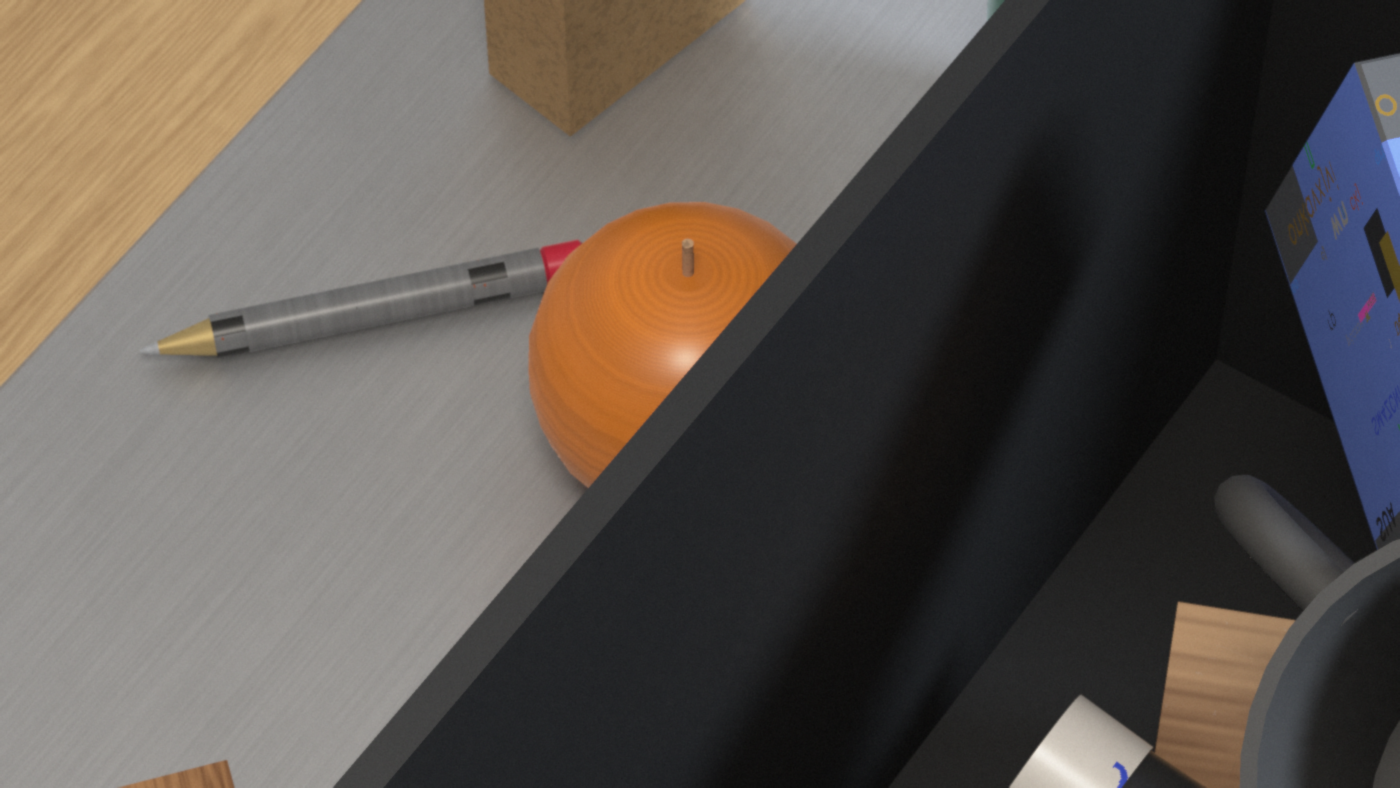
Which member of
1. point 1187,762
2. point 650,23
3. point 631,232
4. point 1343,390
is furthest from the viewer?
point 650,23

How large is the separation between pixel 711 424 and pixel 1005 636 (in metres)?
0.238

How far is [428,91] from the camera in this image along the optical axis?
3.340ft

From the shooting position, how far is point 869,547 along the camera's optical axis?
80.7 centimetres

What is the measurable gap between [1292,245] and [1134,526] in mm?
169

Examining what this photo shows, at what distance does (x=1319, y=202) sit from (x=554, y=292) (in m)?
0.212

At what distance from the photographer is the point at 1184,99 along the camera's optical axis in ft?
2.770

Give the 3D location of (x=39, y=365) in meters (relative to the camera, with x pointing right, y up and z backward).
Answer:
(-0.152, 0.007, -0.971)

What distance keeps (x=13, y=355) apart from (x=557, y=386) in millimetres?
934

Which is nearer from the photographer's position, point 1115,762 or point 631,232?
point 1115,762

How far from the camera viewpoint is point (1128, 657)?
0.920 m

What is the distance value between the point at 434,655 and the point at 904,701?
0.362 feet

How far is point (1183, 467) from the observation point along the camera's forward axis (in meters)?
0.949

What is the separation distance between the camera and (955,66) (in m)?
0.735

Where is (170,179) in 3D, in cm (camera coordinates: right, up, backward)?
(-23.3, 9.4, -186.2)

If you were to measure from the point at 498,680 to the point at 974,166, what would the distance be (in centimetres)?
14.3

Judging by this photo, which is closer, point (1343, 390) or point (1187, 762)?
point (1343, 390)

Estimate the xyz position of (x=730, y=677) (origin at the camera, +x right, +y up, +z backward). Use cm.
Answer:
(0.6, -5.2, -77.2)

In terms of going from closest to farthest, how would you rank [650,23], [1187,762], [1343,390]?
1. [1343,390]
2. [1187,762]
3. [650,23]

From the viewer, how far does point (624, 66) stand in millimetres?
1008

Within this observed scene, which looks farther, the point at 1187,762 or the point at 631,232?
the point at 631,232

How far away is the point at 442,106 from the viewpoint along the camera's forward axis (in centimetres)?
101.5

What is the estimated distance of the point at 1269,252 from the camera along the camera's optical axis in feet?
3.037
